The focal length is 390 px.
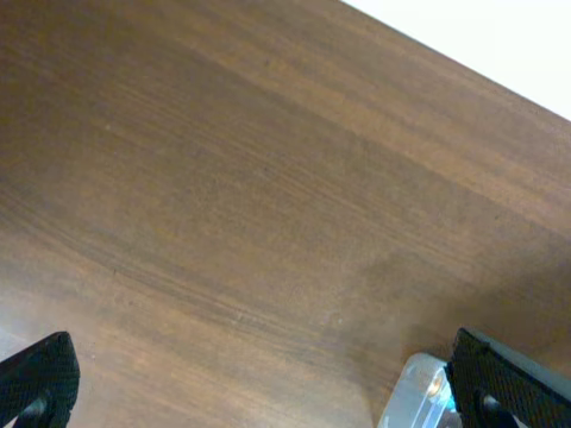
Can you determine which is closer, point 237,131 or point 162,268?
point 162,268

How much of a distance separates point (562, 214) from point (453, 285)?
0.584 feet

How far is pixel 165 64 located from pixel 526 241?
1.629ft

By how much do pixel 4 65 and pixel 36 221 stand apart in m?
0.183

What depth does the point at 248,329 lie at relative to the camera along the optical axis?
0.435 m

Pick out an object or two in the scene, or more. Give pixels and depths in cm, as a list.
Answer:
- container (418, 392): 40.7 cm

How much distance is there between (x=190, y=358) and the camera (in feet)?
1.386

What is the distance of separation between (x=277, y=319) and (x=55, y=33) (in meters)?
0.419

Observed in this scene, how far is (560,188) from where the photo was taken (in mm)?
514

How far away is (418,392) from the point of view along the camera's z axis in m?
0.407

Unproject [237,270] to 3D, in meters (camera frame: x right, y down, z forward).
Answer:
(-0.056, 0.065, 0.440)

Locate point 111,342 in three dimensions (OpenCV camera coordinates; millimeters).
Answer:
(-191, 141, 411)

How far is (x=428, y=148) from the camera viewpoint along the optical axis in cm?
49.1

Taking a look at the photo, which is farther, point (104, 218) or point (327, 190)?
point (327, 190)

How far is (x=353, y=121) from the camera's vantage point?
0.479 m

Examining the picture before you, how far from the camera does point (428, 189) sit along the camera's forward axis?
1.593ft

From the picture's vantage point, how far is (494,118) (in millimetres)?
510

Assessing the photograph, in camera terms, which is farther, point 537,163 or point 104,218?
point 537,163
